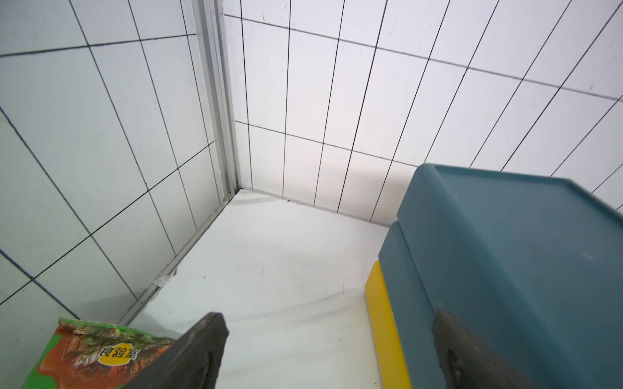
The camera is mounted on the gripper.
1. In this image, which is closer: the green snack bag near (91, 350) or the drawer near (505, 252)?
drawer
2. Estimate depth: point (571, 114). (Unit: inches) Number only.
12.8
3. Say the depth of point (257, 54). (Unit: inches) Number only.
14.4
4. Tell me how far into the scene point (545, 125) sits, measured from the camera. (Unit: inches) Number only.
13.4
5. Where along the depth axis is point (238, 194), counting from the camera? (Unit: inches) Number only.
18.8
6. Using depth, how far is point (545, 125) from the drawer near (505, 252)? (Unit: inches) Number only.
13.0
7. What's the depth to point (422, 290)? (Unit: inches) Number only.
7.7
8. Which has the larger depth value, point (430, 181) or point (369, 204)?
point (369, 204)
